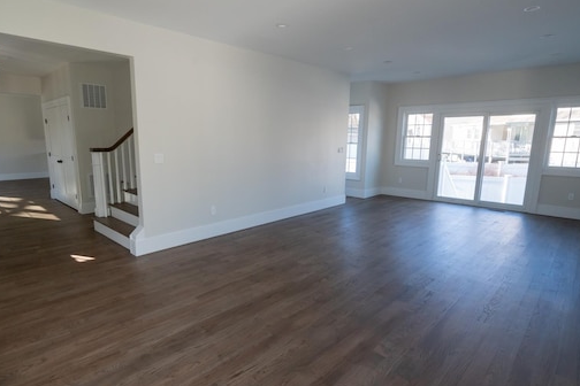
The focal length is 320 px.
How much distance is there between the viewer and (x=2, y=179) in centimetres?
933

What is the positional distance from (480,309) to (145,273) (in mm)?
3286

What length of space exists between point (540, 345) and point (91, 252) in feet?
15.2

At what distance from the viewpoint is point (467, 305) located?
307cm

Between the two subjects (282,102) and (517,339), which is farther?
(282,102)

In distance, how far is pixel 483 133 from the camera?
23.1 feet

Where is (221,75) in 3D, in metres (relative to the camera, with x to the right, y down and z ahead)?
(-0.99, -1.67, 4.53)

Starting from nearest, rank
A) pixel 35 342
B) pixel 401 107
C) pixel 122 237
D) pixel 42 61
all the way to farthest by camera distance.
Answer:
pixel 35 342, pixel 122 237, pixel 42 61, pixel 401 107

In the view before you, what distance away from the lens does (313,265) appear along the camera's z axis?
3809mm

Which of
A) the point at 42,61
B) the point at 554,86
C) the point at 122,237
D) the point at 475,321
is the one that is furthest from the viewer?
the point at 554,86

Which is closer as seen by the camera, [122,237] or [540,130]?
[122,237]

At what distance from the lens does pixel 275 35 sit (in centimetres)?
411

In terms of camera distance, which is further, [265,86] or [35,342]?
[265,86]

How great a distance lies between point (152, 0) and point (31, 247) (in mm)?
3517

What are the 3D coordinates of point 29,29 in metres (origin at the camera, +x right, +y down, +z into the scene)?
(-2.40, -1.51, 2.79)

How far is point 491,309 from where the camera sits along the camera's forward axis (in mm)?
3016

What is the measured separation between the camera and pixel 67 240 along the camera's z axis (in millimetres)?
4355

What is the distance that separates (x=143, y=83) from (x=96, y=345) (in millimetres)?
2847

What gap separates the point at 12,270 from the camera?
3.35 m

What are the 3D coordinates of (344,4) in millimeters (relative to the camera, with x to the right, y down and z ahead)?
(506, -1808, 3170)

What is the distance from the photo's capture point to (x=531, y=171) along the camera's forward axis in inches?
261

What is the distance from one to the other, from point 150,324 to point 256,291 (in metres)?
1.02

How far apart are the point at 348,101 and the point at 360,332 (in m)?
5.32
